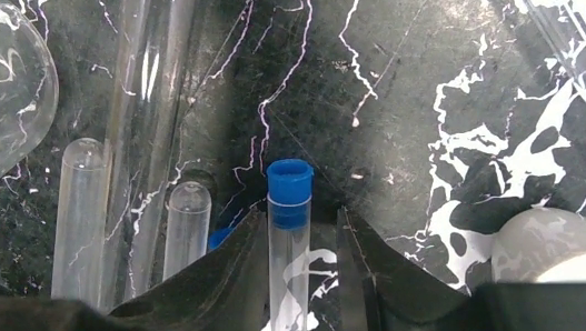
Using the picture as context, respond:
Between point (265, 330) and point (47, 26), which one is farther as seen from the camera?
point (265, 330)

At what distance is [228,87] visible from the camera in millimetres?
137

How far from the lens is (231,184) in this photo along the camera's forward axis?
150mm

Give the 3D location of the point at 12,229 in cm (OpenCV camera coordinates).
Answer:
(-9.0, 2.1, 15.8)

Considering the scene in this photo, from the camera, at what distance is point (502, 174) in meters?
0.15

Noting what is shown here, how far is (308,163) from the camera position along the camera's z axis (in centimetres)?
14.4

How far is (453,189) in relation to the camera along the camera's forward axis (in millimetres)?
150

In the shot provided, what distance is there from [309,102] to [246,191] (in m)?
0.04

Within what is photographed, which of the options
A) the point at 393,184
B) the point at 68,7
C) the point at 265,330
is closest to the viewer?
the point at 68,7

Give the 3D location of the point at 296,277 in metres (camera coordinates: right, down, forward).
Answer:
(0.001, 0.038, 0.163)

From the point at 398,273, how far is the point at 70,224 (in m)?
0.10

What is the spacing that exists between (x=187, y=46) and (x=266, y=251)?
0.06 metres

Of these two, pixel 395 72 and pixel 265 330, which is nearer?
pixel 395 72

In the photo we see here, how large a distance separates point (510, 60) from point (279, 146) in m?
0.07

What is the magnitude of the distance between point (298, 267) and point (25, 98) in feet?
0.31

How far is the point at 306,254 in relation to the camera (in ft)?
0.52

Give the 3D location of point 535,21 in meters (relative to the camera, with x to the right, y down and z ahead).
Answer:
(0.066, -0.039, 0.128)

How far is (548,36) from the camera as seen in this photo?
0.13 meters

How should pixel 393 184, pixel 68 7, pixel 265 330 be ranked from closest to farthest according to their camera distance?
pixel 68 7
pixel 393 184
pixel 265 330

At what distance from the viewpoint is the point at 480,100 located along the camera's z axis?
138 millimetres

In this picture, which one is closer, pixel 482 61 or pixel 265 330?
pixel 482 61

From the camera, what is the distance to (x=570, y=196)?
151mm
